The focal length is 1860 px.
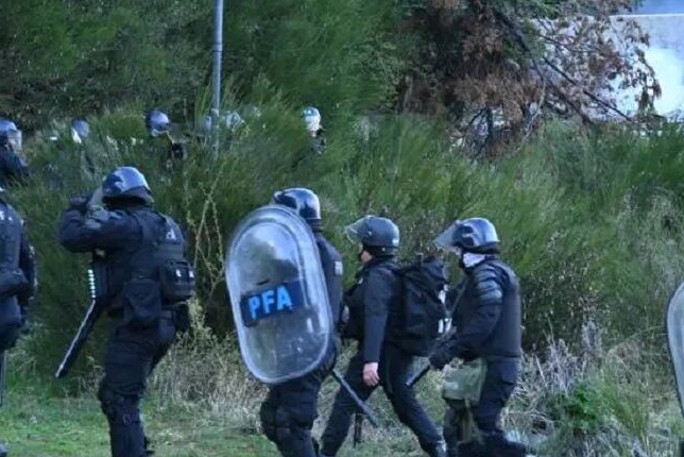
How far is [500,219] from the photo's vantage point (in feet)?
53.1

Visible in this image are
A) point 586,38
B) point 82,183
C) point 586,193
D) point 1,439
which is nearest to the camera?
point 1,439

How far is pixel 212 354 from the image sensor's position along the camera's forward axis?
14.2 meters

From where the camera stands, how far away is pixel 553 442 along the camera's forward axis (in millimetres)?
14344

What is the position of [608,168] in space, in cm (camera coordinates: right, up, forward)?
(299, 67, 2074)

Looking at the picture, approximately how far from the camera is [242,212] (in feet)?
47.5

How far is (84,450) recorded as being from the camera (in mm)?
12374

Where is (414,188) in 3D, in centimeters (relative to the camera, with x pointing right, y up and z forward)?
(63, 34, 1602)

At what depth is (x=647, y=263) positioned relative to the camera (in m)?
17.5

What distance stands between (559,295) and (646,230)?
9.33ft

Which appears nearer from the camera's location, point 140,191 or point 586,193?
point 140,191

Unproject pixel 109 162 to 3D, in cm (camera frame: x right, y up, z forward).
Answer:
(-187, 54, 1502)

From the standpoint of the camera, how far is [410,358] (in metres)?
11.4

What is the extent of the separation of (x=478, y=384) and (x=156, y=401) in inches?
167

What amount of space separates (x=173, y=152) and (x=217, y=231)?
2.43ft

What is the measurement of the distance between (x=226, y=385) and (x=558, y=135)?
9422 millimetres

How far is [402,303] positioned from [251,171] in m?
3.70

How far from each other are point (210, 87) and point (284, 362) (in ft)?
29.6

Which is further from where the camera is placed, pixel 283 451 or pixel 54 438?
pixel 54 438

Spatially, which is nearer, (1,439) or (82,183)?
(1,439)

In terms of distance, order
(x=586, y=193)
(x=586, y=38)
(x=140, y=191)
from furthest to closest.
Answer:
(x=586, y=38), (x=586, y=193), (x=140, y=191)

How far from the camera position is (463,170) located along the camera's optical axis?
54.7 ft

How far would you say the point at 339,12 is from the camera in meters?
23.6
